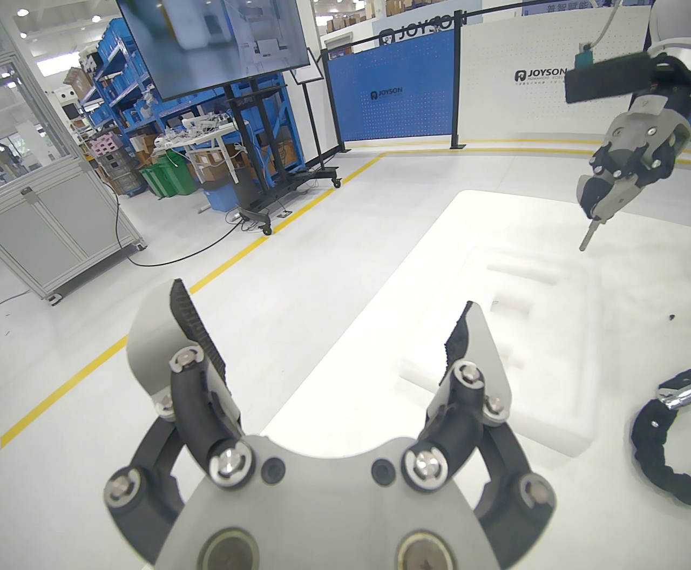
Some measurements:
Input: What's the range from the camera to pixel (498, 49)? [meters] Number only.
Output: 2.104
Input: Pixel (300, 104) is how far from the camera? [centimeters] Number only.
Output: 290.6
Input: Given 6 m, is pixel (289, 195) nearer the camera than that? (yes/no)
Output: Yes.
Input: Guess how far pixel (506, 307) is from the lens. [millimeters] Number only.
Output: 367
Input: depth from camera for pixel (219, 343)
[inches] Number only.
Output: 51.3
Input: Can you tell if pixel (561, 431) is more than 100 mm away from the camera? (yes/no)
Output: Yes.
